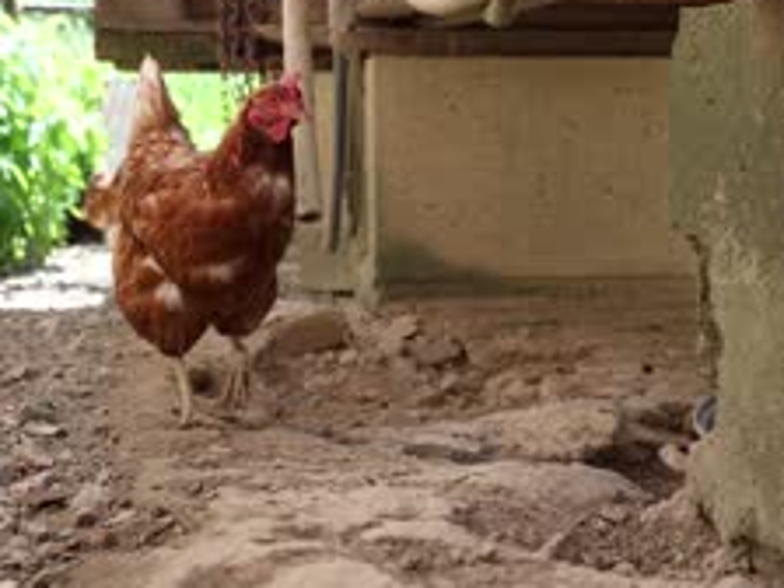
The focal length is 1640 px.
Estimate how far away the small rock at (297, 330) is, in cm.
475.8
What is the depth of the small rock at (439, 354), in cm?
456.2
